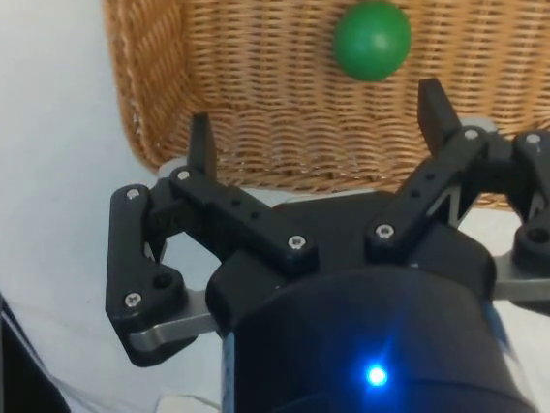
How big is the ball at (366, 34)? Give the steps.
True size ≈ 4.3 cm
Edge pixels: (345, 13), (399, 67)
Size in the image = √((399 - 345)² + (67 - 13)²) = 76 px
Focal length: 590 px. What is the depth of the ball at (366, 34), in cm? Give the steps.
Depth = focal length · true size / size in the image = 590 · 4.3 / 76 = 33.4 cm
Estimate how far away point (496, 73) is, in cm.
36.3
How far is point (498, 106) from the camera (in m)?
0.377
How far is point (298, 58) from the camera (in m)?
0.374
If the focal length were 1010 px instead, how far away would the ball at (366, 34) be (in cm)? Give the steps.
Depth = focal length · true size / size in the image = 1010 · 4.3 / 76 = 57.1 cm
